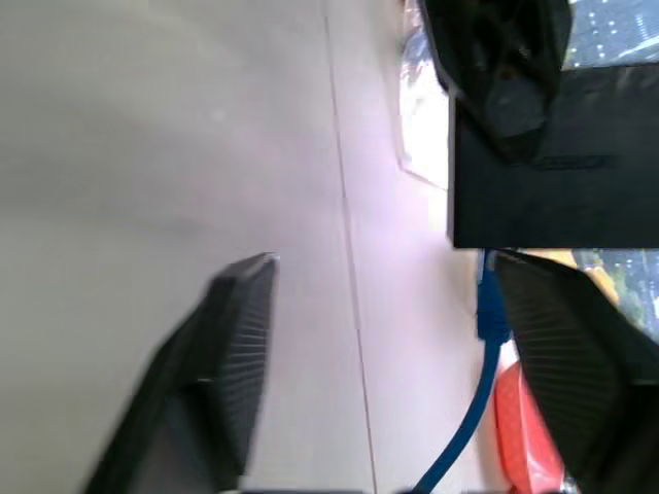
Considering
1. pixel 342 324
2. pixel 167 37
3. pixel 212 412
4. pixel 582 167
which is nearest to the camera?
pixel 212 412

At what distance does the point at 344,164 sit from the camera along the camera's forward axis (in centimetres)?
28.2

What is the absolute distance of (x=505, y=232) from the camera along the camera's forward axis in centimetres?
10.5

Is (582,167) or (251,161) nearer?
(582,167)

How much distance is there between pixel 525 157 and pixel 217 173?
0.13 metres

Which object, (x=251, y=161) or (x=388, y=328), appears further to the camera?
(x=388, y=328)

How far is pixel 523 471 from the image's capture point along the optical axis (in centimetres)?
35.5

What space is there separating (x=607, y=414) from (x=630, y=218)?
0.197 feet

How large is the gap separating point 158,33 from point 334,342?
17.3cm

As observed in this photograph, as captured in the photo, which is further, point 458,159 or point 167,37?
point 167,37

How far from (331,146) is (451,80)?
0.581 ft

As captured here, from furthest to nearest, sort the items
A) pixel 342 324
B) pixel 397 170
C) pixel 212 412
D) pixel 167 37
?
pixel 397 170 > pixel 342 324 > pixel 167 37 > pixel 212 412

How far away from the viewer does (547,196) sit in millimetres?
103

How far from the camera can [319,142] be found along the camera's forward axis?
26.3 centimetres

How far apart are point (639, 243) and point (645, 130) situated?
0.090 ft

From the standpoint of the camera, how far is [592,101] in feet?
0.32

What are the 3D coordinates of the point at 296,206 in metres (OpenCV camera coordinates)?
(-0.016, -0.023, 0.226)

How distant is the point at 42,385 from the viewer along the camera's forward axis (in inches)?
4.37

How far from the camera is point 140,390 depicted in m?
0.06

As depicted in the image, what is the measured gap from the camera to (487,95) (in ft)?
0.33

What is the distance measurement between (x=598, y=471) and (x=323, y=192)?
205mm

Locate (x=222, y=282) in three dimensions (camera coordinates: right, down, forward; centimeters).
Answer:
(-2.0, 0.7, 8.0)

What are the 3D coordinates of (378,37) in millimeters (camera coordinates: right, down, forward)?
(51, -197, 379)
